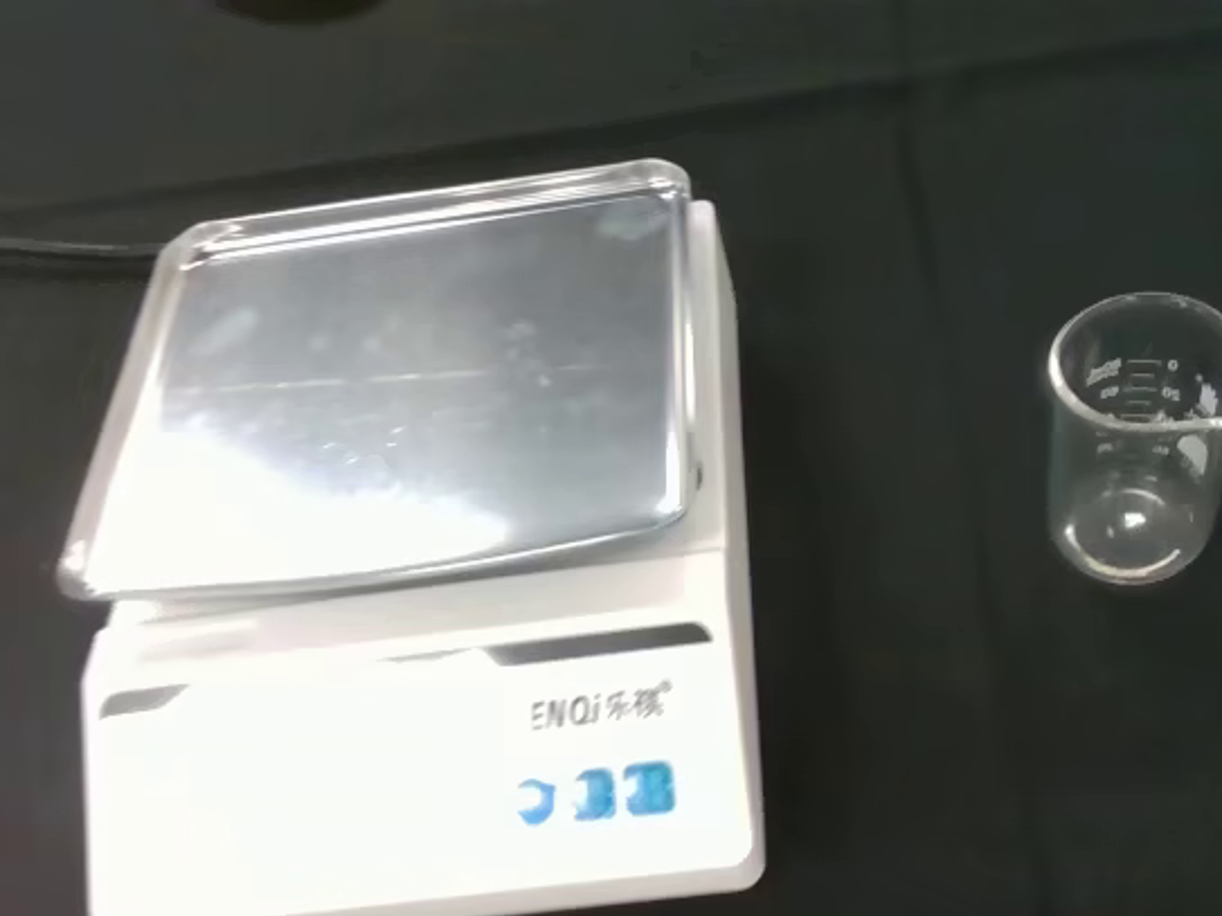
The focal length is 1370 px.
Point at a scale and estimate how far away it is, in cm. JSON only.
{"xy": [408, 530], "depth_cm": 39.2}
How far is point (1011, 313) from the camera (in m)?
0.503
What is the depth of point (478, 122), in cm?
61.7
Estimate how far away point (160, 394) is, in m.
0.435
